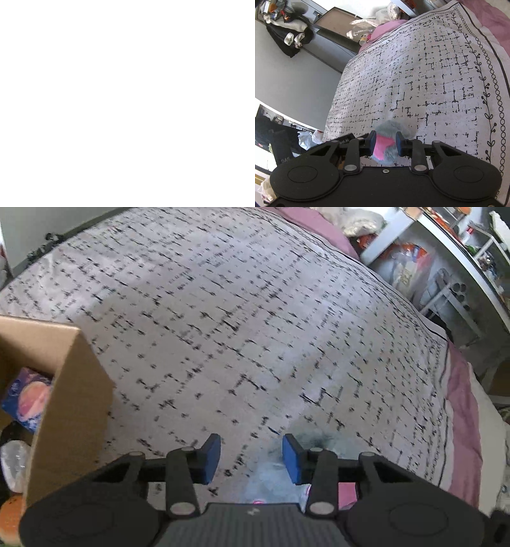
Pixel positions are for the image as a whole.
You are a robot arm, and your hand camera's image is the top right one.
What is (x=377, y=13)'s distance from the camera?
0.664m

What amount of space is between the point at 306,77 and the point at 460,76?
162.5 cm

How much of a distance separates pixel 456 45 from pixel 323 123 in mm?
1579

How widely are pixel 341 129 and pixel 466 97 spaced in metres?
0.436

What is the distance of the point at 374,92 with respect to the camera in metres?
0.382

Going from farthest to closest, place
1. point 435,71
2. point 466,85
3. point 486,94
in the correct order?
point 435,71, point 466,85, point 486,94

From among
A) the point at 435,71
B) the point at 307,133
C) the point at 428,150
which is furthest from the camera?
the point at 307,133

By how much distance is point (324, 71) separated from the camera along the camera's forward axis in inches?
58.63

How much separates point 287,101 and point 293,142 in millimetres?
662

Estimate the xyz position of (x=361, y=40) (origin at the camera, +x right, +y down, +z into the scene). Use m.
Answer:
(-0.179, -0.467, 0.766)

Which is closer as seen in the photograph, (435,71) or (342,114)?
(435,71)

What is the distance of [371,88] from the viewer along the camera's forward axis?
408 mm

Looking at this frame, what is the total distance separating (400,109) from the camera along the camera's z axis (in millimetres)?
274

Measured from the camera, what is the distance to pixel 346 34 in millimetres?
732

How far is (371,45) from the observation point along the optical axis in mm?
561

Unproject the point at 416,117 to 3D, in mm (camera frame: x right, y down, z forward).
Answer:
(63, 25, 236)

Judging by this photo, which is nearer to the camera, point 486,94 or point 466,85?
point 486,94

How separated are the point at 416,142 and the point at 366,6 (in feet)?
3.655

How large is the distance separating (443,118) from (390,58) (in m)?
0.294

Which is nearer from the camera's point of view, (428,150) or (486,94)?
(428,150)

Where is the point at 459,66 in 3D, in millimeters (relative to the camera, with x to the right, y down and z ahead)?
(157, -81, 209)

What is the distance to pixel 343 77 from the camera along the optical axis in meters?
0.660

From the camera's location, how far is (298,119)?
1134mm
